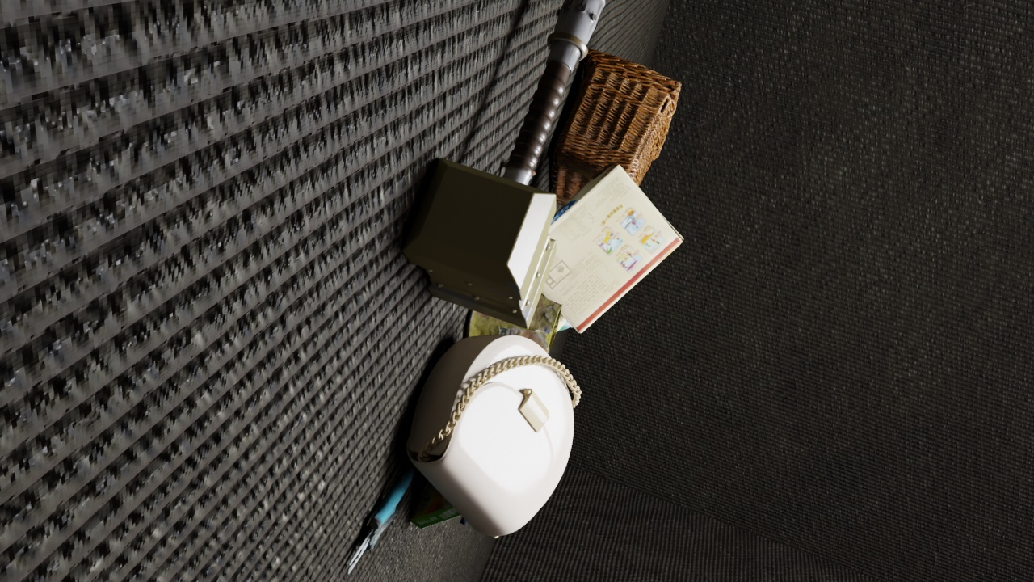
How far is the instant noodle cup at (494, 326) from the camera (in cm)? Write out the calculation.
Edge pixels: (470, 313), (558, 330)
True span across the line of sight ≈ 11.8 cm
Span in pixels = sqrt((558 - 470)^2 + (330 - 313)^2) = 90 px
Focal length ≈ 740 px
Distance = focal length * true span / span in pixels = 740 * 11.8 / 90 = 97.0 cm
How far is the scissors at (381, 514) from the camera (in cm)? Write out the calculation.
Edge pixels: (414, 469), (346, 569)
True span across the line of sight ≈ 13.2 cm
Span in pixels = sqrt((414 - 346)^2 + (569 - 469)^2) = 121 px
Distance = focal length * true span / span in pixels = 740 * 13.2 / 121 = 80.7 cm
